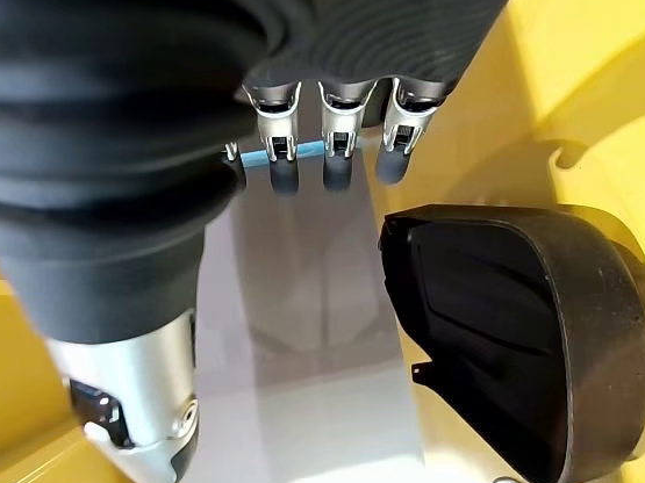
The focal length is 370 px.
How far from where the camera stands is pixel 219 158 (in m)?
0.065

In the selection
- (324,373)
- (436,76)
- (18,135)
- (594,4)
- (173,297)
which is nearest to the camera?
(18,135)

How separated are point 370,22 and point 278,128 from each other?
88 mm

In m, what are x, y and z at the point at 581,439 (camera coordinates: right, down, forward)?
(0.121, 0.093, 0.169)

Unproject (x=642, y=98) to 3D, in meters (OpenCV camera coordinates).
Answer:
(0.128, -0.057, 0.149)

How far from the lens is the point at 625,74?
15.2 centimetres

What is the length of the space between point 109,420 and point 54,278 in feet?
0.116

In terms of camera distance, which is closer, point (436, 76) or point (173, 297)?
point (173, 297)

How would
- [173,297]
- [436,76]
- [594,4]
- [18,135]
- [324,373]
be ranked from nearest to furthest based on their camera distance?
[18,135]
[173,297]
[436,76]
[594,4]
[324,373]

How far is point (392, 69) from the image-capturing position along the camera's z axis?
83 millimetres

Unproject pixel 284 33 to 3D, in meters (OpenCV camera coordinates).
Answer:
(-0.006, -0.034, 0.063)

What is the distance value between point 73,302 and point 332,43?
6.4 cm

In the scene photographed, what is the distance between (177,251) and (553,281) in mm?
170

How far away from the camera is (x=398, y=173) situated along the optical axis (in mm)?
173

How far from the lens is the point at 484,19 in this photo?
0.242 feet

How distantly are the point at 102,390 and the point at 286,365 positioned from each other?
2.488ft

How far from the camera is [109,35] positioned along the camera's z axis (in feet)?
0.141

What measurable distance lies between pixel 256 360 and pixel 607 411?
70.5 centimetres

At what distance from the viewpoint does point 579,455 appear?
0.172 m

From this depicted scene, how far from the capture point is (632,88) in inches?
5.95

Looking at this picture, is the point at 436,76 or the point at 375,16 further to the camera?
the point at 436,76

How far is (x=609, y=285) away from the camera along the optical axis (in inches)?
6.66

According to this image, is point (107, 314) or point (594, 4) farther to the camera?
point (594, 4)
